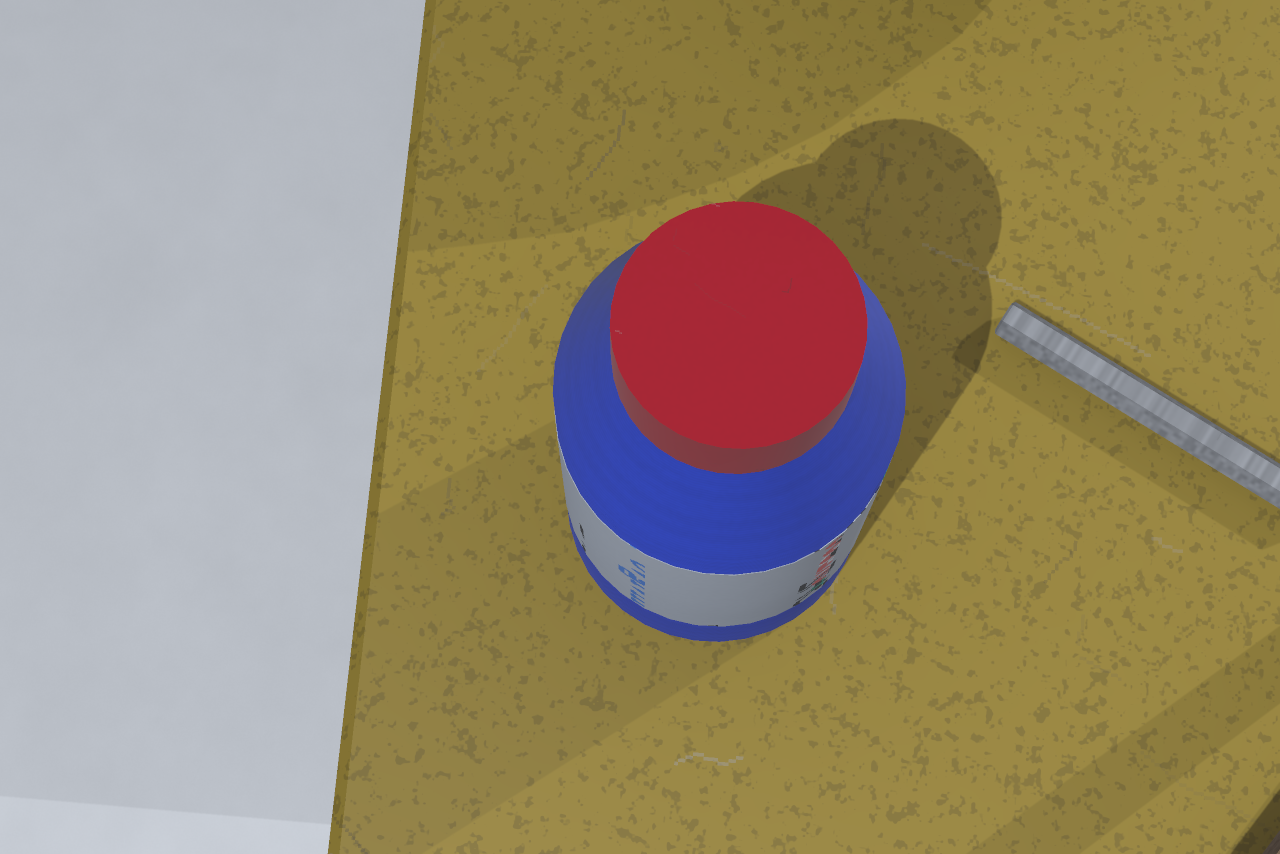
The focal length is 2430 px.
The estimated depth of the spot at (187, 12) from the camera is 126 centimetres.
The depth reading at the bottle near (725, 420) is 28 centimetres.
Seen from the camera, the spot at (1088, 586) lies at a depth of 37 centimetres.
